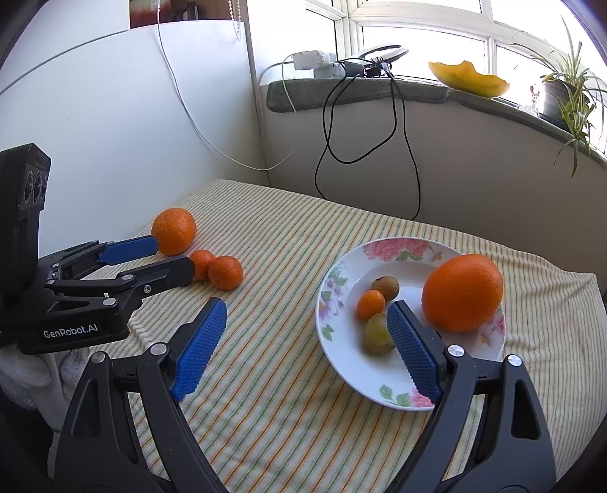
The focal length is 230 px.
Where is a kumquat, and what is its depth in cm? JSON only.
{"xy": [371, 303], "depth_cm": 18.5}
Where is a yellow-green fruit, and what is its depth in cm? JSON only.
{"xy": [378, 334], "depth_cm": 16.1}
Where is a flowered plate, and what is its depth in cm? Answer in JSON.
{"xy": [330, 296], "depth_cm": 19.4}
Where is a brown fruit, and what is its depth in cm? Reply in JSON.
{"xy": [386, 287], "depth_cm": 19.6}
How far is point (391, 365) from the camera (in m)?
0.156
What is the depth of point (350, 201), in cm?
55.5
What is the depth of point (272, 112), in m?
0.515
